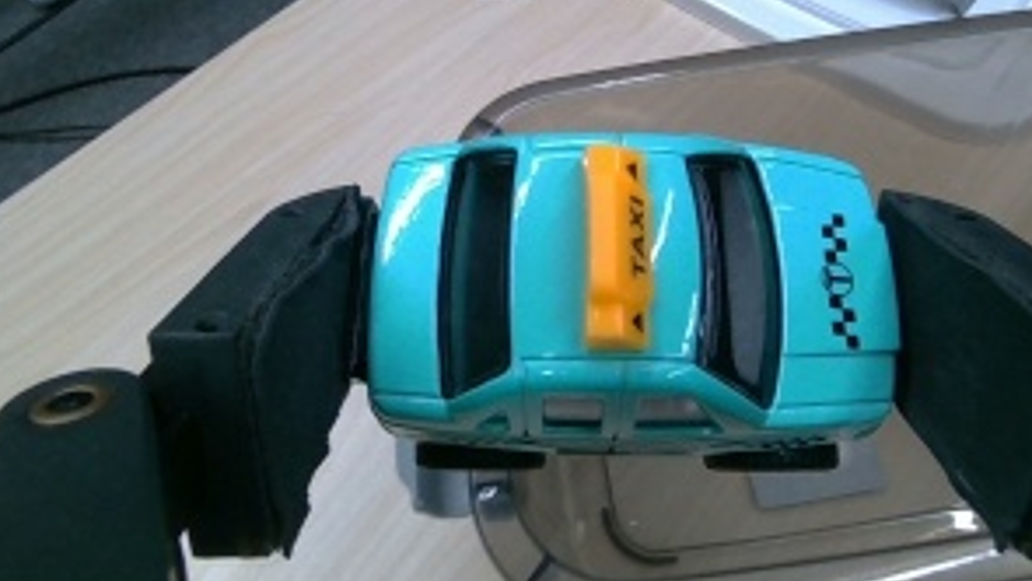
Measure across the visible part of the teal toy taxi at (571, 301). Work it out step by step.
Actual size ~ 6.0 cm
Edges: (372, 301), (893, 301)
Size in pixels = 893 - 372 = 521 px
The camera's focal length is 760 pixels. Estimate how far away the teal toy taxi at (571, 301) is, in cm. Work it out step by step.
Depth = focal length * actual size / size in pixels = 760 * 6.0 / 521 = 8.8 cm
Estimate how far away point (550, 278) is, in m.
0.083
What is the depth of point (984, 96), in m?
0.276
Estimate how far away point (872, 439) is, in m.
0.303
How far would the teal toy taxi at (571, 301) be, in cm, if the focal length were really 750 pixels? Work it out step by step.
Depth = focal length * actual size / size in pixels = 750 * 6.0 / 521 = 8.6 cm
